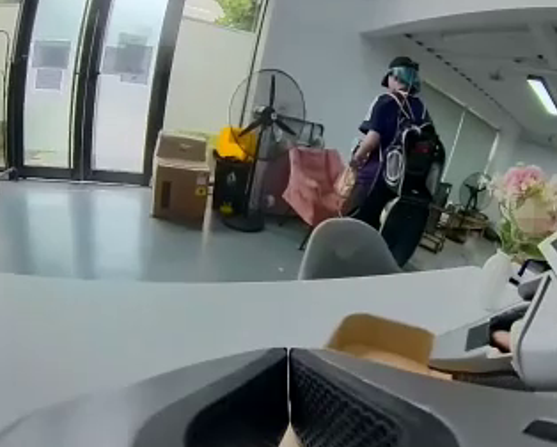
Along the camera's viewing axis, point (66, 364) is 22 centimeters out.
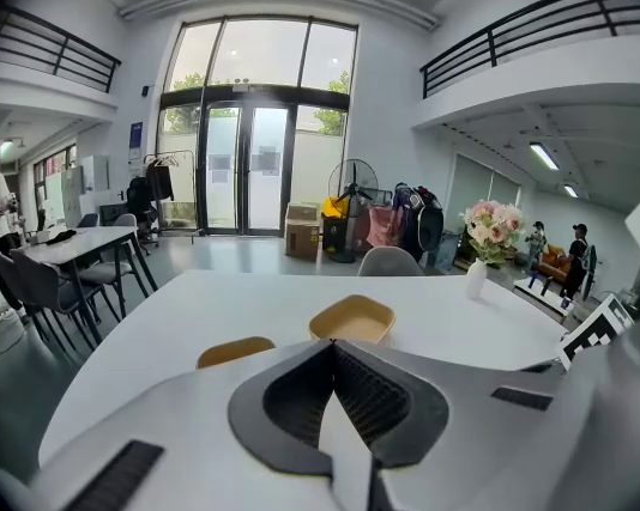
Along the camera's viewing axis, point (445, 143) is 280 centimeters out.
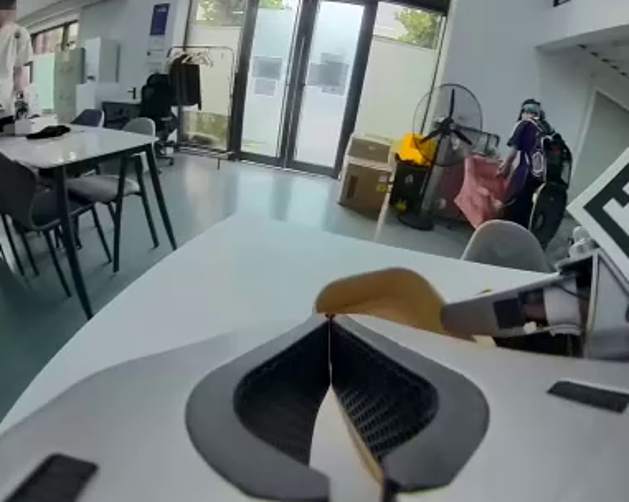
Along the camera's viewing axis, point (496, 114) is 228 centimeters out.
